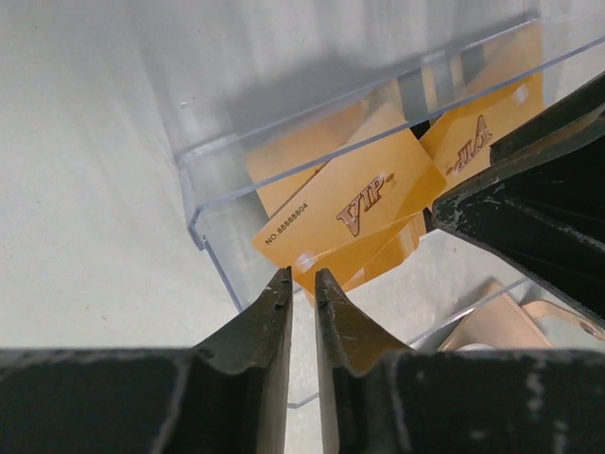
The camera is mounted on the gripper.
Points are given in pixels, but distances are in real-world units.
Measured point to point, point 67,98 and point 282,244 are 4.0 inches apart.
From the look of it, point 555,25 is 8.1 inches from the camera.
The estimated depth of point 377,163 from the camera is 7.1 inches.
Point 67,98 is at a depth of 5.9 inches.
From the viewpoint of this photo, point 282,244 is 7.2 inches away.
Along the optical axis, point 194,187 is offset behind point 584,300 by 2.3 inches.
The segment joining point 584,300 and point 377,163 has a length of 3.7 inches.
